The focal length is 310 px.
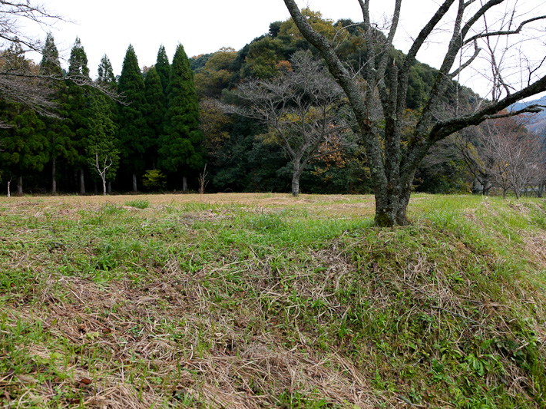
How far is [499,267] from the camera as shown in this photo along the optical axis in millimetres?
3259

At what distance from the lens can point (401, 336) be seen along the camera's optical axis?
2.62m

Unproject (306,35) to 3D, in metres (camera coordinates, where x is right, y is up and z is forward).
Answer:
(0.41, 2.04, 3.78)

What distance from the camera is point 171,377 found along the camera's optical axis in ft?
6.44

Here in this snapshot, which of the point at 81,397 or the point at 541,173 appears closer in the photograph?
the point at 81,397

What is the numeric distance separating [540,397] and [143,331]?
2.97 m

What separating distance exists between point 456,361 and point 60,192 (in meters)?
27.3

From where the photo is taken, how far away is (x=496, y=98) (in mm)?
4869

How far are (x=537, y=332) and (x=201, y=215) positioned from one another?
4102 millimetres

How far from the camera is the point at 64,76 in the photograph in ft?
21.9

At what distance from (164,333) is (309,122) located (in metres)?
14.0

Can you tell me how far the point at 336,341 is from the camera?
259cm

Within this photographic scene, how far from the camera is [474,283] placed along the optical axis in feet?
9.99

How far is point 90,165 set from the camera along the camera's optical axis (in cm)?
2210

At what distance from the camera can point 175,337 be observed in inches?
90.8

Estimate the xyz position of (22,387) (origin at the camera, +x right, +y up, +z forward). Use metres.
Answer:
(-1.18, -0.86, 1.50)

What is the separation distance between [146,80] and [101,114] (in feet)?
16.5

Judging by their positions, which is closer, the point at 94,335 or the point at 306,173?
the point at 94,335

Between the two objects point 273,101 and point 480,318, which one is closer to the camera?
point 480,318

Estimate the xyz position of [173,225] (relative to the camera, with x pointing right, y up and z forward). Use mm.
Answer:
(-1240, -269, 3954)

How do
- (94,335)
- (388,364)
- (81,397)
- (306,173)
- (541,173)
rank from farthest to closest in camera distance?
(306,173) → (541,173) → (388,364) → (94,335) → (81,397)

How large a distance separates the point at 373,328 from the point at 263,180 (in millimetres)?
19726

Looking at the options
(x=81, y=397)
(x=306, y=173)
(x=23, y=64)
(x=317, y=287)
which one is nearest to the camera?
(x=81, y=397)
